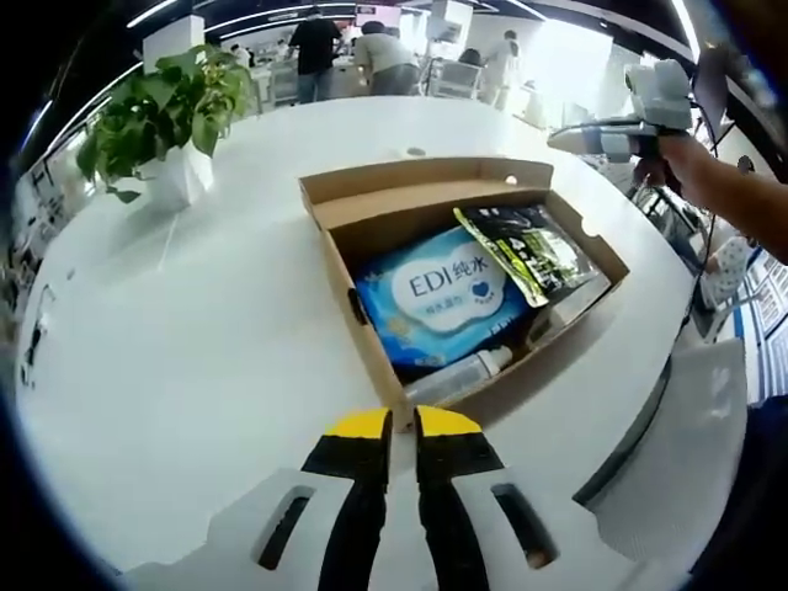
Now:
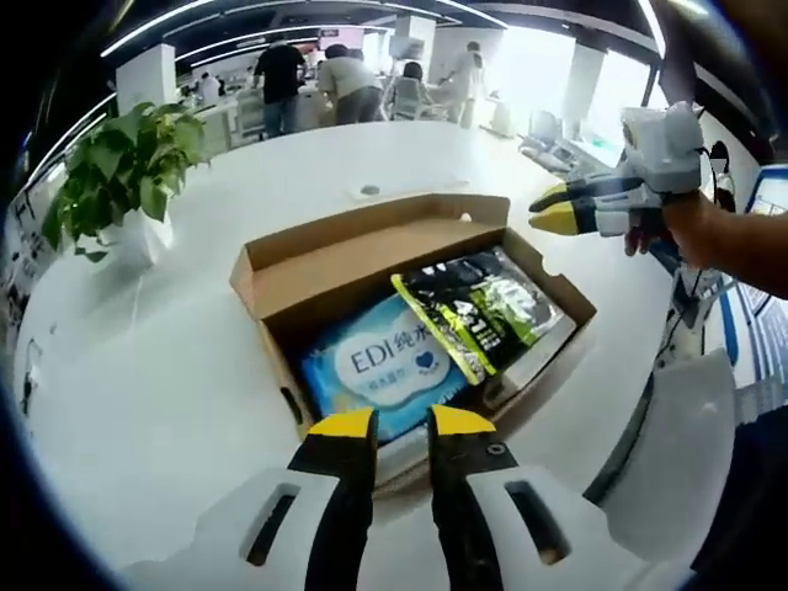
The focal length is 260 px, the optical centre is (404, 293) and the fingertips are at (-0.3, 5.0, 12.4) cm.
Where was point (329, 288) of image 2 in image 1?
[397, 210]
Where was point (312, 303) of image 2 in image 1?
[376, 225]
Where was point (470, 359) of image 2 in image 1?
[527, 286]
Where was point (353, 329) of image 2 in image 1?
[412, 256]
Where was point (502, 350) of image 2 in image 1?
[552, 286]
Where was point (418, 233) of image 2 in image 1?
[469, 186]
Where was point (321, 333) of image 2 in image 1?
[377, 259]
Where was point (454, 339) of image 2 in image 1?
[512, 267]
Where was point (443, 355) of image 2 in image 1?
[499, 286]
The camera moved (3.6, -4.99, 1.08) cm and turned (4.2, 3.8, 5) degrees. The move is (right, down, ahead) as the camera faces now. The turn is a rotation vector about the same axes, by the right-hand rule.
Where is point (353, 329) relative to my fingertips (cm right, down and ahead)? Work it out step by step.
Same point in image 1: (412, 256)
Lens distortion: small
Corrected for the turn = (412, 256) rotated by (-4.2, -3.8, -5) degrees = (392, 275)
Disparity in y = 275 − 329 = -54 px
Pixels from centre = 275 − 293 = -18 px
Depth = (focal length × move down − pixels from centre × move ahead) ÷ disparity = (260 × (-4.99) − (-18) × 1.08) ÷ (-54) = (-1297.4 − (-19.44)) ÷ (-54) = -1277.96 ÷ (-54) = 23.7 cm
Right of the camera = (x − centre x) × depth ÷ focal length = (353 − 404) × 23.7 ÷ 260 = -4.6 cm
Down from the camera = (y − centre y) × depth ÷ focal length = (329 − 293) × 23.7 ÷ 260 = 3.3 cm
Offset = (right, down, depth) − fingertips = (-4.6, 3.3, 23.7) − (-0.3, 5.0, 12.4) = (-4.3, -1.7, 11.3) cm
Is that point where the fingertips would close? no
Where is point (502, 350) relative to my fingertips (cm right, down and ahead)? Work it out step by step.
Same point in image 1: (552, 286)
Lens distortion: too large to triangulate
Depth ≈ 20.3 cm
Right of the camera ≈ 8.3 cm
Down from the camera ≈ 4.8 cm
Offset = (right, down, depth) − fingertips = (8.3, 4.8, 20.3) − (-0.3, 5.0, 12.4) = (8.6, -0.2, 7.9) cm
Is that point where the fingertips would close? no
